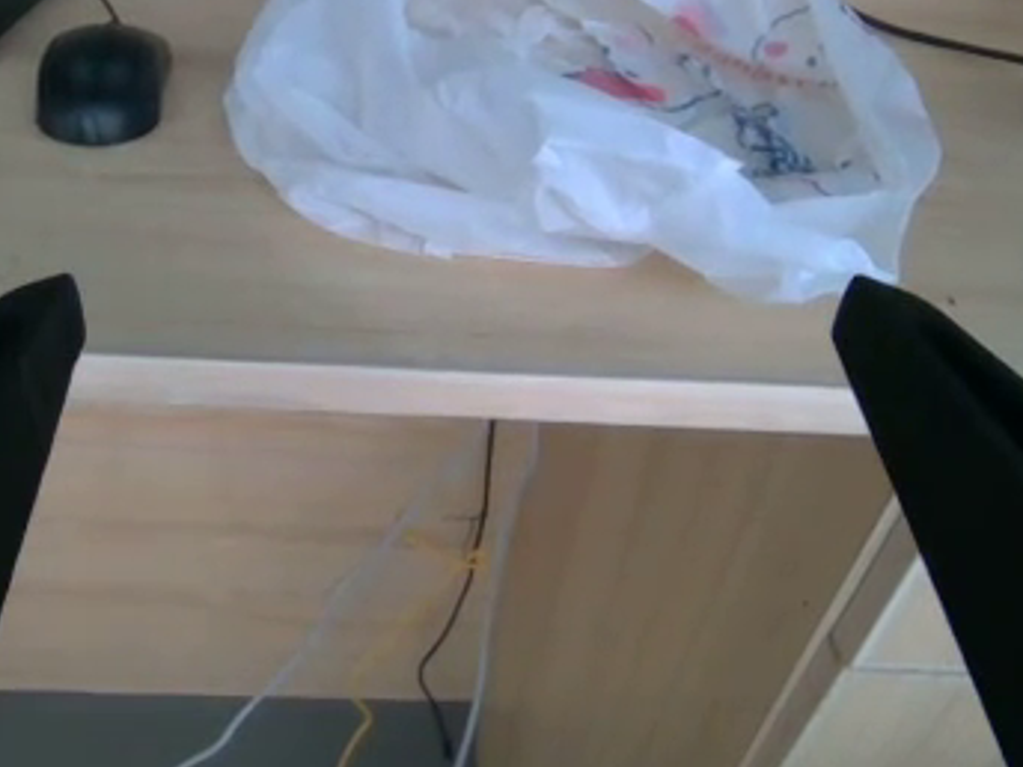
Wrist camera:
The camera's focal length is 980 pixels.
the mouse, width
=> 2.0 inches
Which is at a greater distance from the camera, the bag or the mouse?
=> The mouse
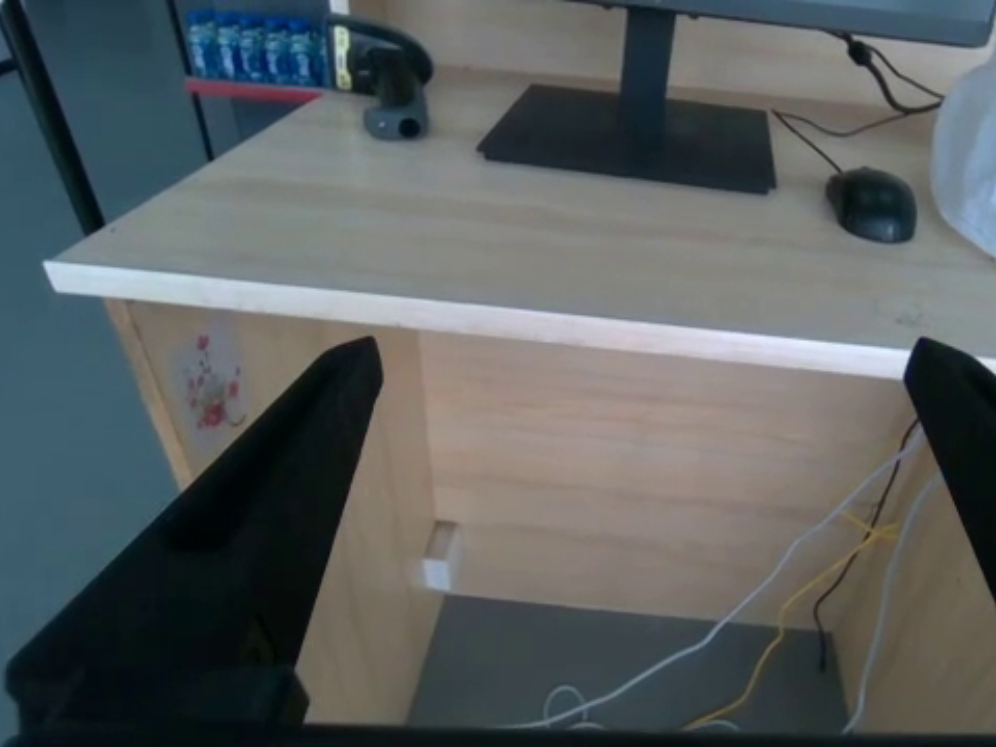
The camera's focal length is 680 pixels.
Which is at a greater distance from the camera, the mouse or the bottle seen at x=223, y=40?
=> The bottle
